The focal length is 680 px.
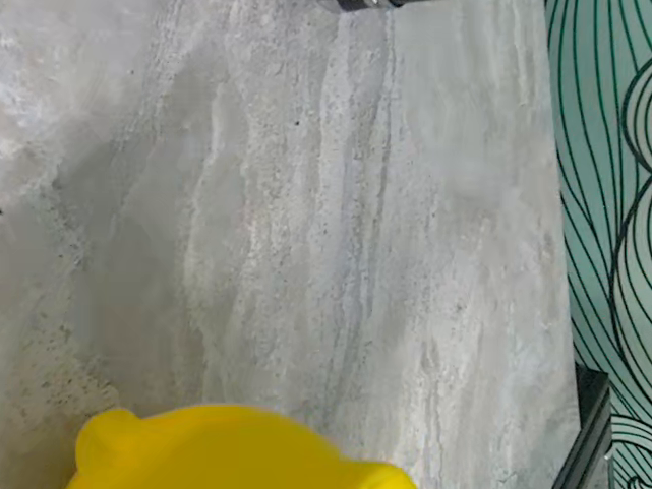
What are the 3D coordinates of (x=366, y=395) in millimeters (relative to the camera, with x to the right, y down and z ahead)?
(16, 69, 348)

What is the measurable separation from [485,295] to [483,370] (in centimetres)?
4.7

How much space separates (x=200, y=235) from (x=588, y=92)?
41.2cm

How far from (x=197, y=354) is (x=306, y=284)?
0.221ft

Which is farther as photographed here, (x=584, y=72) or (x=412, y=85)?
(x=584, y=72)

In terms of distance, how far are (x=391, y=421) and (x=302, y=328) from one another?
0.324ft

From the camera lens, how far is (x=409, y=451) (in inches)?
15.40

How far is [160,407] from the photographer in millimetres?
235

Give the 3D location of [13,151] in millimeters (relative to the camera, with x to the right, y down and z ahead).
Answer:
(-88, -24, 178)

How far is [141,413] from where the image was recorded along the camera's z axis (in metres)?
0.229

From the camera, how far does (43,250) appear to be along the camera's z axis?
18.9cm

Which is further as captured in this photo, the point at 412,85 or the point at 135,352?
the point at 412,85

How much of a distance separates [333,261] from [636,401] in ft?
1.545

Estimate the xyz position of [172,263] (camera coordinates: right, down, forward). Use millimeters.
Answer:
(-55, 6, 233)

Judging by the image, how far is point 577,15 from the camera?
53.6 cm

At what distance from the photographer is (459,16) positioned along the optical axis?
385mm

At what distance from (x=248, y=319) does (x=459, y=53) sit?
20.0cm

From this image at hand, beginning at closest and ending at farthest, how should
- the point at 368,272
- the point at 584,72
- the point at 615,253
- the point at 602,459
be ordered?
the point at 368,272, the point at 584,72, the point at 615,253, the point at 602,459

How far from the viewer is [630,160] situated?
57.5 centimetres

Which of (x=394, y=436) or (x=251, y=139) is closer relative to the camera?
(x=251, y=139)

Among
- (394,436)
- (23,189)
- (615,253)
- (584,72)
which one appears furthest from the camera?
(615,253)

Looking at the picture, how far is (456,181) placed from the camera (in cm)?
40.3

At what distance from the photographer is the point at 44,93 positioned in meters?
0.184
